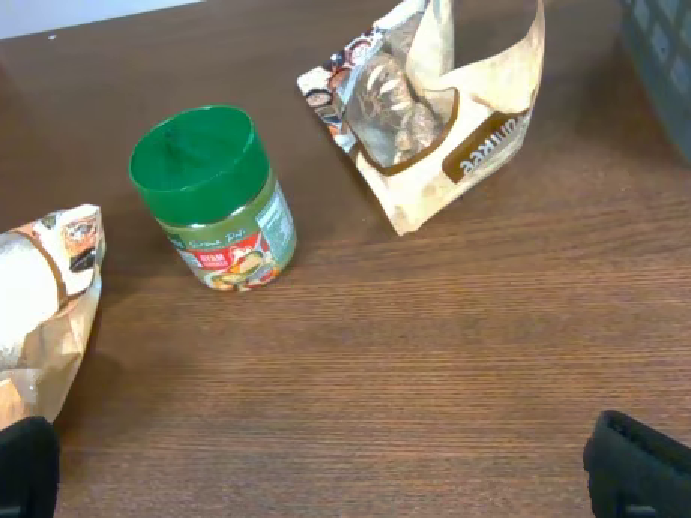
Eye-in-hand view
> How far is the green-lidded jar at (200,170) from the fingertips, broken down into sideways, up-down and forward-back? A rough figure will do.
left 67 mm, up 14 mm, forward 156 mm
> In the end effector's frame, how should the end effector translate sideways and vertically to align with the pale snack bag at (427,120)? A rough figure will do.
right 51 mm, up 24 mm
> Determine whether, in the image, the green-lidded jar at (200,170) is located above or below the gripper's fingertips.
above
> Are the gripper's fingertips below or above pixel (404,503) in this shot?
above
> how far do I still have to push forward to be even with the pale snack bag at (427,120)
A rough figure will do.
approx. 234 mm
